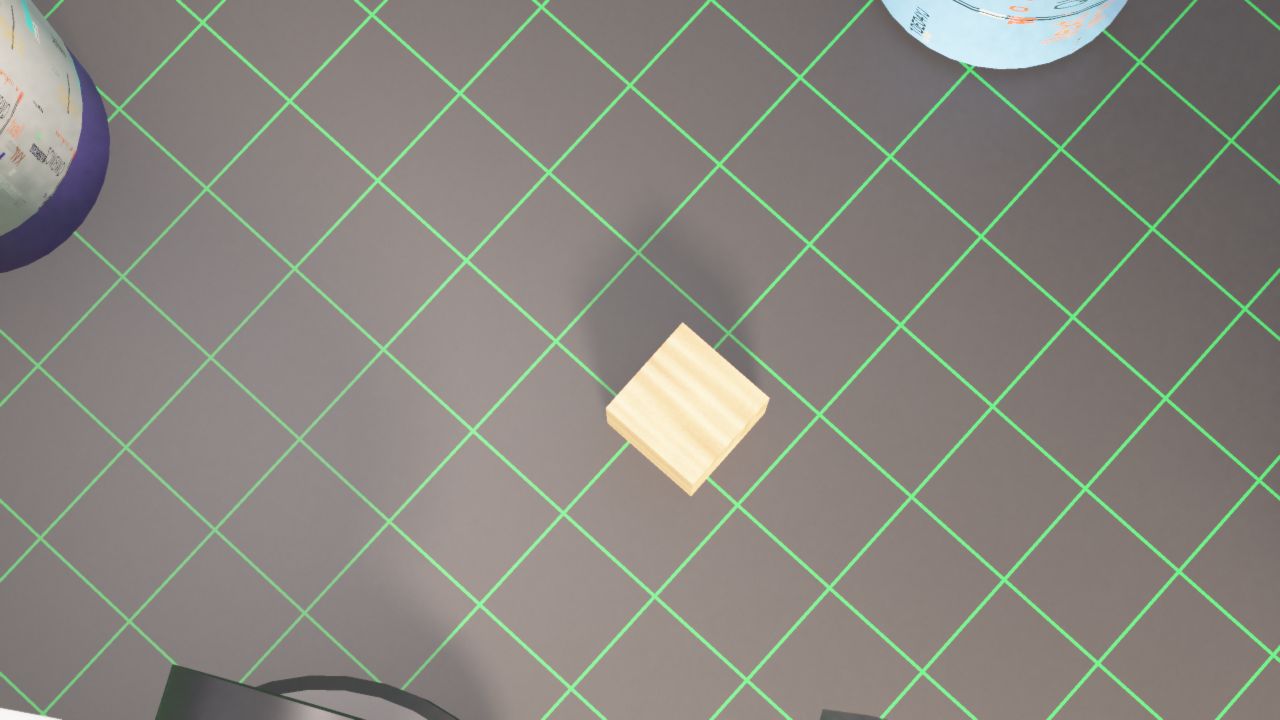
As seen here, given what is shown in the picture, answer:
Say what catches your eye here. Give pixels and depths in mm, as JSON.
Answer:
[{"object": "cube", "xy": [686, 409], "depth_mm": 752}]

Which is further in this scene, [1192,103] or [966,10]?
[1192,103]

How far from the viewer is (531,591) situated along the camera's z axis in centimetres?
77.6

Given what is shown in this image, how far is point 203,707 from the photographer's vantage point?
641 mm

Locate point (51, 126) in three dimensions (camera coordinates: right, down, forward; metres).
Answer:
(-0.155, -0.062, 0.724)

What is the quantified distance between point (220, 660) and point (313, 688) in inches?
1.85

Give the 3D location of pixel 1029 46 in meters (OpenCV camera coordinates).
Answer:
(0.109, -0.088, 0.769)

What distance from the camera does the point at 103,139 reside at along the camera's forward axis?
0.786 meters

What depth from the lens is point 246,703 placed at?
0.635 m

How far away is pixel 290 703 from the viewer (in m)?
0.631

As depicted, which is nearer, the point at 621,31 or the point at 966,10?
the point at 966,10

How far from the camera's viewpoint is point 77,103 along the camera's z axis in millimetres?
750

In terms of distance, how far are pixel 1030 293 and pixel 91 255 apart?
0.271 meters

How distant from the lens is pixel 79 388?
78.5 cm

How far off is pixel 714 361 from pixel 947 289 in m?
0.079

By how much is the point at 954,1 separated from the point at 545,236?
0.449 feet

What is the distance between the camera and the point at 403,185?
79.4 cm
